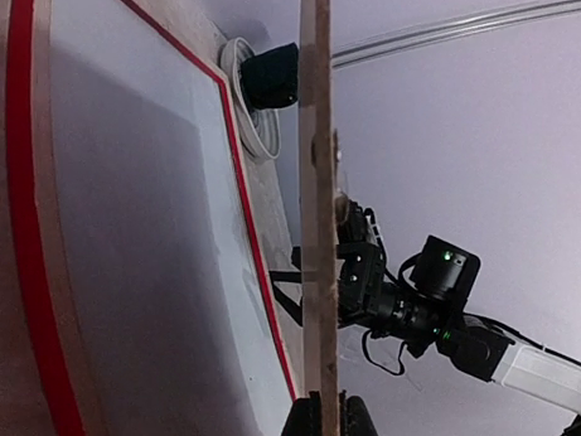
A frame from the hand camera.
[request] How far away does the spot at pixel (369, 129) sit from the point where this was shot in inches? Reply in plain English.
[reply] Measured from the camera, the spot at pixel (369, 129) is 31.4 inches away.
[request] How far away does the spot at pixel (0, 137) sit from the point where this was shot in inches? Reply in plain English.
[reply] Measured from the camera, the spot at pixel (0, 137) is 7.4 inches away.
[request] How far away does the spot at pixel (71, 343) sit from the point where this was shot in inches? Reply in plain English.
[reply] Measured from the camera, the spot at pixel (71, 343) is 7.4 inches away.
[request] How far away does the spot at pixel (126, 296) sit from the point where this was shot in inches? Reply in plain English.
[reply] Measured from the camera, the spot at pixel (126, 296) is 10.4 inches away.
